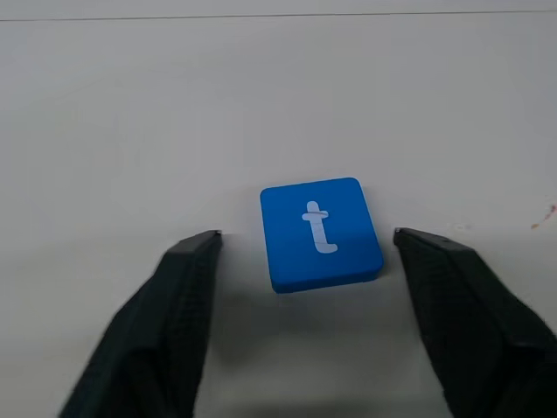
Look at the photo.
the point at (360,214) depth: 111 millimeters
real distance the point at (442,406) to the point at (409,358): 13 millimeters
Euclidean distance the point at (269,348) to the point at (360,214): 49 millimeters
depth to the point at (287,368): 95 millimeters
